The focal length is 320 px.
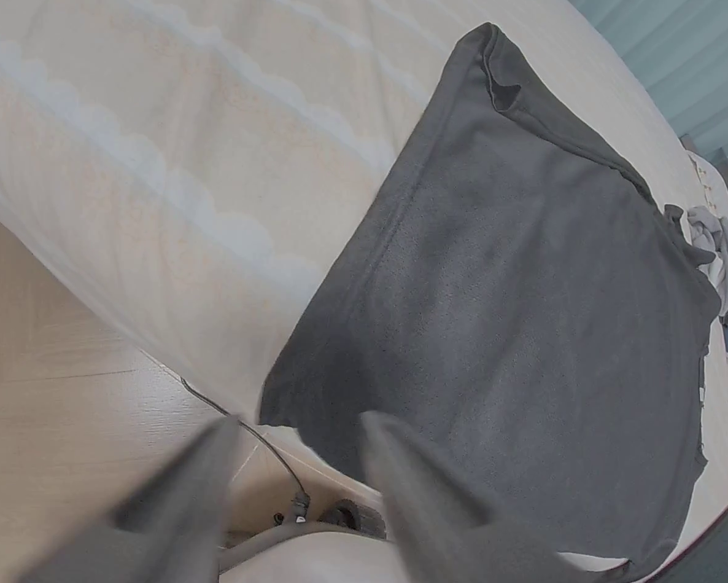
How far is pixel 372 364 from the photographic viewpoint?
0.445 ft

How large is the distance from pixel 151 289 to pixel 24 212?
0.088m

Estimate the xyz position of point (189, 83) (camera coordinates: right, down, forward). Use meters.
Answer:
(-0.077, -0.096, 0.112)

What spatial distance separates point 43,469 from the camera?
11.99 inches

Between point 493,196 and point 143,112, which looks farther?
point 493,196

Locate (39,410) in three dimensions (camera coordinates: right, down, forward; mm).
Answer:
(-486, 205, 320)

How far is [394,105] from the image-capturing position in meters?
0.168

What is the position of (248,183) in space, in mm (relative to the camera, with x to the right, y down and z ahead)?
(-46, -44, 119)

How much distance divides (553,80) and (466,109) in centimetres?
23.0

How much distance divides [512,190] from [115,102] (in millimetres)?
220

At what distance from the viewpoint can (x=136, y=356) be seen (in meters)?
0.419

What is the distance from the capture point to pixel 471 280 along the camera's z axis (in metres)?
0.160

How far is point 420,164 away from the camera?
162mm

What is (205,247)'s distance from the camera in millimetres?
109

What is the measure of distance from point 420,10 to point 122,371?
0.601 m

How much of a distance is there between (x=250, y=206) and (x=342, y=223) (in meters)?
0.040

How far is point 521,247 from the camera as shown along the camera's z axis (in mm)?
181

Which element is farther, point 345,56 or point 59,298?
point 59,298

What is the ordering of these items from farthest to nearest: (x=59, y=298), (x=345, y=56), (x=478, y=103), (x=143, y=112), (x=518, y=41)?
(x=59, y=298) > (x=518, y=41) > (x=478, y=103) > (x=345, y=56) > (x=143, y=112)

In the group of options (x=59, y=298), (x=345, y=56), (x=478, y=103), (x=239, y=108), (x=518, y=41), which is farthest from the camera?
(x=59, y=298)

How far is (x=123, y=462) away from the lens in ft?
1.236

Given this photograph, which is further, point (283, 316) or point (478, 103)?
point (478, 103)

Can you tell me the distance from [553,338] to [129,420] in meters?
0.543
